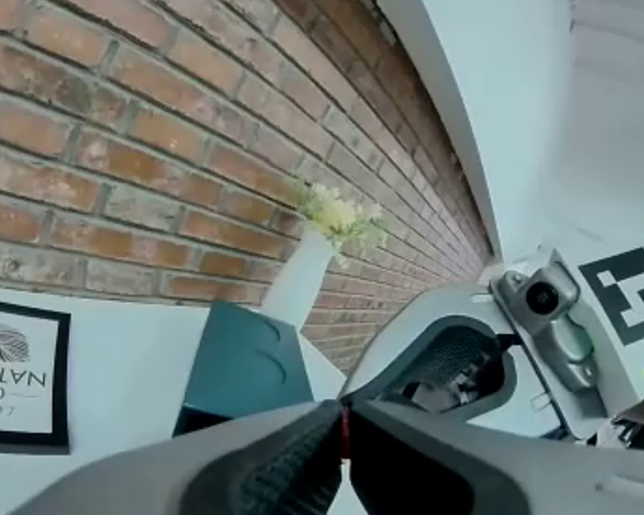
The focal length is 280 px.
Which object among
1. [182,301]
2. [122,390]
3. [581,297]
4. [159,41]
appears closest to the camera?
[581,297]

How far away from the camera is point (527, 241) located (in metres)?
2.77

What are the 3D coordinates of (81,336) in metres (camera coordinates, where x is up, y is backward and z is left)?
(-0.102, -0.302, 0.318)

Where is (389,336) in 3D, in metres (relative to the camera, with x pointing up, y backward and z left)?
(-0.041, -0.141, -0.035)

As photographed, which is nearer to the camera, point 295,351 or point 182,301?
point 295,351

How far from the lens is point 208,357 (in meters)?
0.31

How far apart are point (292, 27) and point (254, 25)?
7.1 centimetres

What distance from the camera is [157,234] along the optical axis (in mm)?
424

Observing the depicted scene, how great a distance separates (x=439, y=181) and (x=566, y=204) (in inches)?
93.64

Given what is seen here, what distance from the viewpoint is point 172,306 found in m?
0.49

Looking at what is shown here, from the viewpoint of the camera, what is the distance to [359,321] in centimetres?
108.7

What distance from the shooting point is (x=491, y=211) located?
1.28m

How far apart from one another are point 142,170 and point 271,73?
259 mm

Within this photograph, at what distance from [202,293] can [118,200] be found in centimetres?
24.0

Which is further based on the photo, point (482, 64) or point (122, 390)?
point (482, 64)

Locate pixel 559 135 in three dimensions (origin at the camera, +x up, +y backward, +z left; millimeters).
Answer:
(1041, -1808, -1957)

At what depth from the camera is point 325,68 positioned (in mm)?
486

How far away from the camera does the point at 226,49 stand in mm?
360

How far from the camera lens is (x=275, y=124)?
1.570ft

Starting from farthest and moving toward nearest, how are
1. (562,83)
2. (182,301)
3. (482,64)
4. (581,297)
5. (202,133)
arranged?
1. (562,83)
2. (482,64)
3. (182,301)
4. (202,133)
5. (581,297)

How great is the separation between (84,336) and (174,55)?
0.40 m

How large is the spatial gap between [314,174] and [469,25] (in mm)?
488

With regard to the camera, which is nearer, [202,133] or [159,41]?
[159,41]
